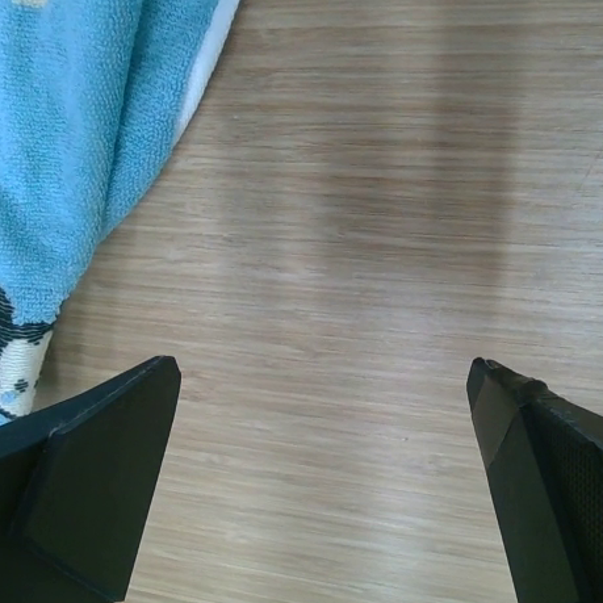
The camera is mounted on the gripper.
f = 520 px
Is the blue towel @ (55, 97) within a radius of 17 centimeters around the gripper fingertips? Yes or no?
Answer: Yes.
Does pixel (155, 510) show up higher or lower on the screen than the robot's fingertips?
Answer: Lower.
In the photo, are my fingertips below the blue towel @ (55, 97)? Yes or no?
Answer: Yes.
